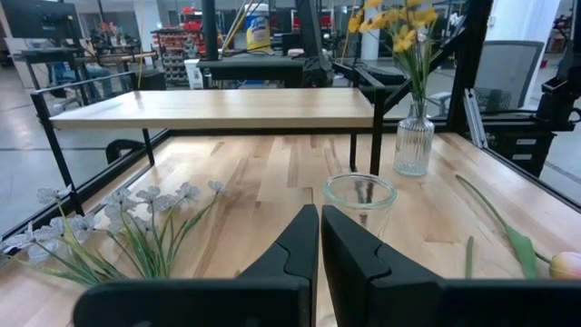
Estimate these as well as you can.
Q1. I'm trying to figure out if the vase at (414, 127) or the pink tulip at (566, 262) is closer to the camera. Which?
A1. pink tulip

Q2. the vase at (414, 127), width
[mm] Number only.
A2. 59

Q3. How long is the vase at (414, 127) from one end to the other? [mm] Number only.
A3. 127

